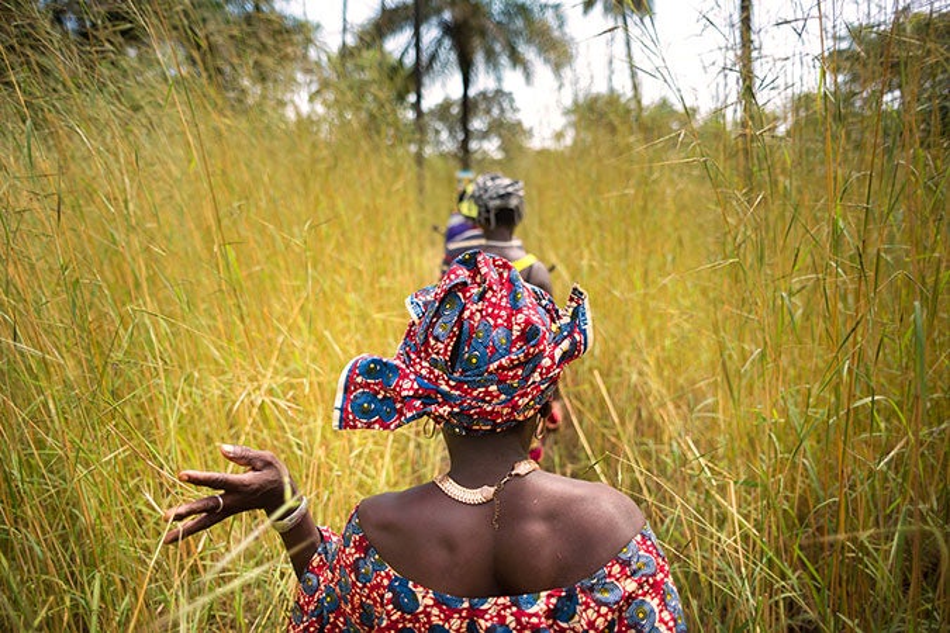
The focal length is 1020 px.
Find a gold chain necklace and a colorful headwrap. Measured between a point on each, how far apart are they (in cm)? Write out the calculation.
Gold chain necklace: at (483, 490), depth ≈ 139.2 cm
Colorful headwrap: at (469, 355), depth ≈ 135.0 cm
Offset across the image ≈ 18.7 cm
Depth offset = 139.2 − 135.0 = 4.2 cm
Total distance = √(offset across the image² + depth offset²) = √(18.7² + 4.2²) = 19.2 cm
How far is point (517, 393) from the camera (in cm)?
136.8
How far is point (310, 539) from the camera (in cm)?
150.3
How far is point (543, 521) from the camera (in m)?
1.356
